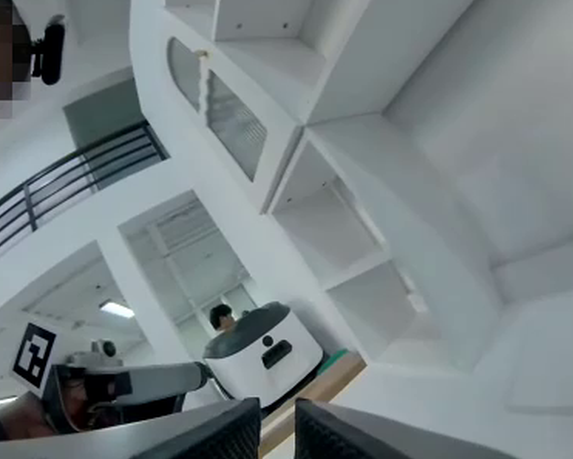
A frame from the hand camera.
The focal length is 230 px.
[INFO] larger camera distance the point at (306, 435) or the point at (306, 384): the point at (306, 384)
[INFO] larger camera distance the point at (232, 339) or the point at (374, 269): the point at (232, 339)
[INFO] larger camera distance the point at (230, 421) or the point at (420, 180): the point at (420, 180)
